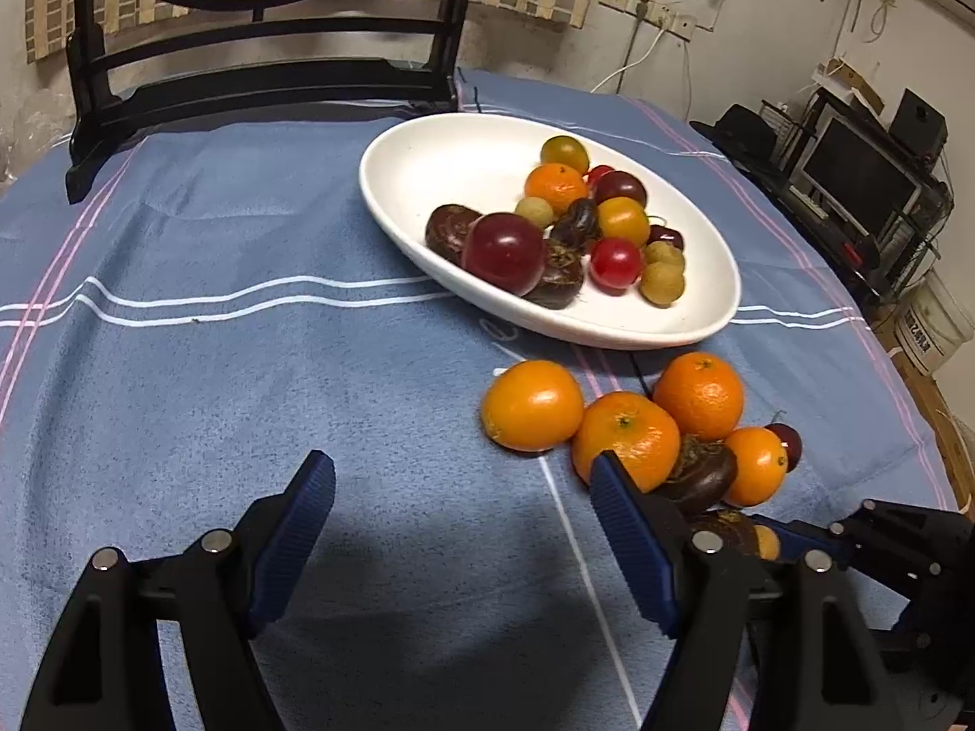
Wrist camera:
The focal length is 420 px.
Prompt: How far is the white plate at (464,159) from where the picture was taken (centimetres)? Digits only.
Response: 29.6

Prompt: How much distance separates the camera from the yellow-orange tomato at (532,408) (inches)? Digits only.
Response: 5.7

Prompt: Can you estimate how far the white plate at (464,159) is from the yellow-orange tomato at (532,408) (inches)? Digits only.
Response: 8.9

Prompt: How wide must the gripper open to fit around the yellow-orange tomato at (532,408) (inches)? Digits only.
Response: 1.5

